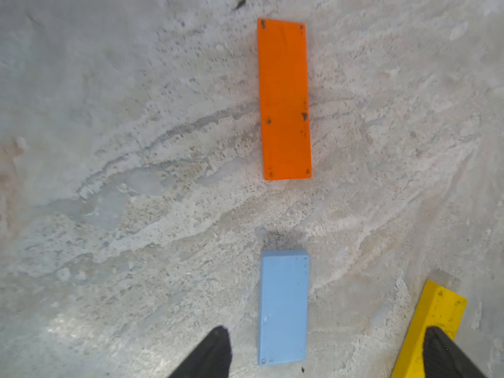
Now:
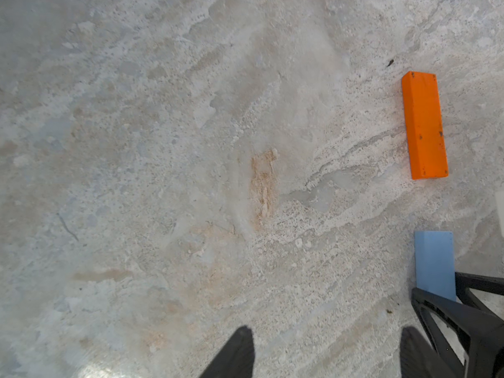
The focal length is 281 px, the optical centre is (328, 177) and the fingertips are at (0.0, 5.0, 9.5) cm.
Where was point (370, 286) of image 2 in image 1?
[184, 326]
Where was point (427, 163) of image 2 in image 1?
[275, 160]
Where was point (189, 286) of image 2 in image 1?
out of view
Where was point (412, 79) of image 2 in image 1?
[261, 33]
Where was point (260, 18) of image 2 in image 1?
out of view
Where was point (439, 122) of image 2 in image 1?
[305, 98]
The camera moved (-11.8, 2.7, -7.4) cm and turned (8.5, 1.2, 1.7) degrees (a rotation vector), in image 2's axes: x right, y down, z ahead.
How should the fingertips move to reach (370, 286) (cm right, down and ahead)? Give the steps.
In image 1: (184, 326)
Lens distortion: small
With the camera's turn undone = (184, 326) rotated by (-8.5, -1.2, -1.7) degrees = (167, 392)
Disparity in x = 167 − 370 = -203 px
Pixels from centre = 167 − 328 = -161 px
Depth = (focal length × move right − pixels from centre × move ahead) ÷ disparity = (281 × (-11.8) − (-161) × (-7.4)) ÷ (-203) = (-3315.8 − 1191.4) ÷ (-203) = -4507.2 ÷ (-203) = 22.2 cm
Right of the camera ≈ 3.3 cm
Down from the camera ≈ 8.0 cm
From the fingertips = (right, down, depth) − fingertips = (3.3, 8.0, 22.2) − (0.0, 5.0, 9.5) = (3.3, 3.0, 12.7) cm
Is that point where the fingertips would close? no
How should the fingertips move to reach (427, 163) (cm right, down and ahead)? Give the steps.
In image 1: (275, 160)
Lens distortion: small
With the camera's turn undone = (275, 160) rotated by (-8.5, -1.2, -1.7) degrees = (269, 203)
Disparity in x = 269 − 427 = -158 px
Pixels from centre = 269 − 328 = -59 px
Depth = (focal length × move right − pixels from centre × move ahead) ÷ disparity = (281 × (-11.8) − (-59) × (-7.4)) ÷ (-158) = (-3315.8 − 436.6) ÷ (-158) = -3752.4 ÷ (-158) = 23.7 cm
Right of the camera = (x − centre x) × depth ÷ focal length = (427 − 328) × 23.7 ÷ 281 = 8.3 cm
Down from the camera = (y − centre y) × depth ÷ focal length = (163 − 177) × 23.7 ÷ 281 = -1.2 cm
From the fingertips = (right, down, depth) − fingertips = (8.3, -1.2, 23.7) − (0.0, 5.0, 9.5) = (8.3, -6.2, 14.2) cm
Is that point where the fingertips would close? no
